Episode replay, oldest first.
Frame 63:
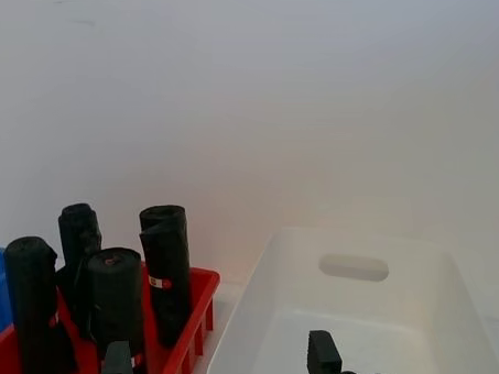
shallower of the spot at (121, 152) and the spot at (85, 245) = The spot at (85, 245)
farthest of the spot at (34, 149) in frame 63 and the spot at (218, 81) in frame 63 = The spot at (34, 149) in frame 63
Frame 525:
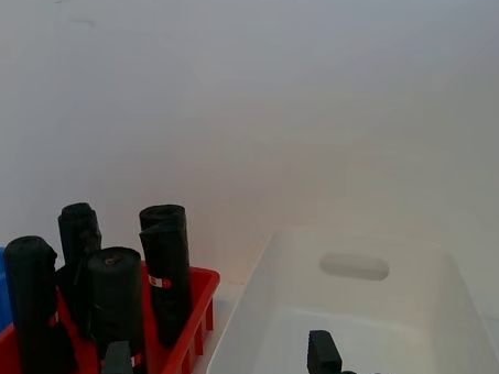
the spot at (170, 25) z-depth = 523 millimetres
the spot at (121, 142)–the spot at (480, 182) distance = 441 millimetres
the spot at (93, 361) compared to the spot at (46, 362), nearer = The spot at (46, 362)
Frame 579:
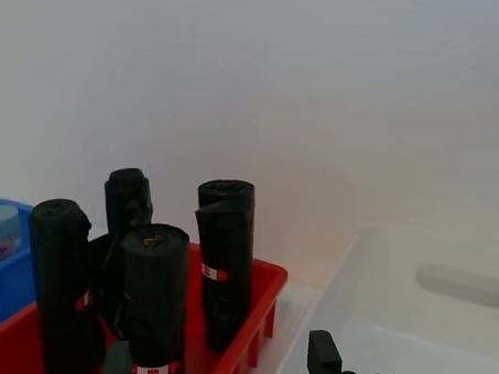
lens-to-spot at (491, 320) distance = 401 millimetres
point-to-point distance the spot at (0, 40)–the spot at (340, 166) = 502 millimetres
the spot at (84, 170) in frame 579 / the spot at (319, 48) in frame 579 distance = 369 millimetres
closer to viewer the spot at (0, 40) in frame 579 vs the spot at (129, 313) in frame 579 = The spot at (129, 313) in frame 579
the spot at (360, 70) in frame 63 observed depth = 498 millimetres
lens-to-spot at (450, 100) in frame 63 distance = 488 millimetres
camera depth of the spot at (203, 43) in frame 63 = 523 millimetres
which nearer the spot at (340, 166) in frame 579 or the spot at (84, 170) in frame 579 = The spot at (340, 166) in frame 579
